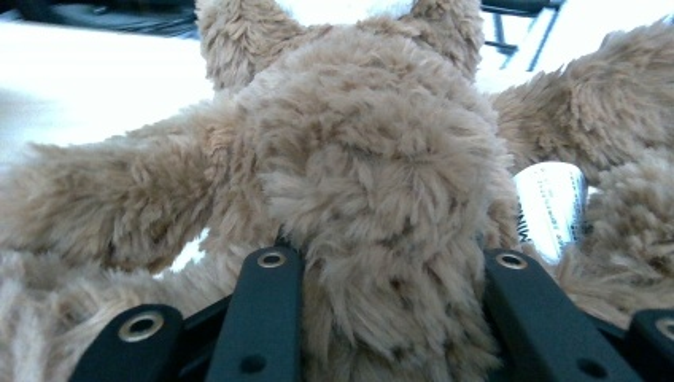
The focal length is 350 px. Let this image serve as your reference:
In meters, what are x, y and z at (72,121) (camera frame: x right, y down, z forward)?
(-0.234, -0.061, 0.303)

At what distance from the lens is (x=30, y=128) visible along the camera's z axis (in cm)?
29.9

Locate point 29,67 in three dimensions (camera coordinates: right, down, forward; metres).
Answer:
(-0.310, -0.124, 0.347)

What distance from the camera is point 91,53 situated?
360 millimetres

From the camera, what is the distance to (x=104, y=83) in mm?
332

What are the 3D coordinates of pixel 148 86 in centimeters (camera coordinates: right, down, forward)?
(-18.0, -9.9, 32.9)

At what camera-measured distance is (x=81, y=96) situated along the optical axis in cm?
32.2

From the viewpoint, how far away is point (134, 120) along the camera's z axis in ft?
0.996

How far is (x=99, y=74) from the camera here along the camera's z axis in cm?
34.1

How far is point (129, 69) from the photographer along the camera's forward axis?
13.58 inches

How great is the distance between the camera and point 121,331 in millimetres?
54

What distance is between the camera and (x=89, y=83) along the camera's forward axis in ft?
1.091
